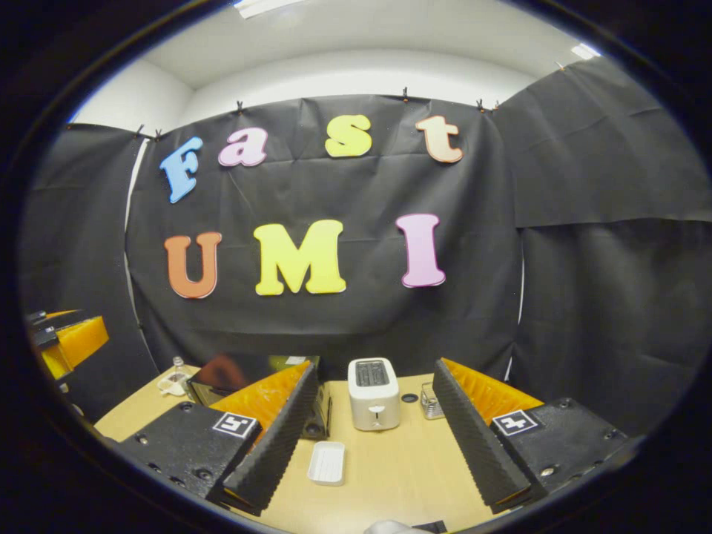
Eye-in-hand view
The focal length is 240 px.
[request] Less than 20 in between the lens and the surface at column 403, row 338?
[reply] No
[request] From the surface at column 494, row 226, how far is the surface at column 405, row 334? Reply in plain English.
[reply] Straight line: 23.8 in.
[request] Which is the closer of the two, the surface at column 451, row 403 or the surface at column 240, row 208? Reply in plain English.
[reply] It's the surface at column 451, row 403.
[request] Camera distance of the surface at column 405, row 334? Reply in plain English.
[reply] 33.8 in or so.
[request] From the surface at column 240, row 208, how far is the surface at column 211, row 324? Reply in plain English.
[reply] It's about 22.1 in.
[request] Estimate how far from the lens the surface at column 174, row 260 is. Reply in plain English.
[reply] 33.9 in or so.
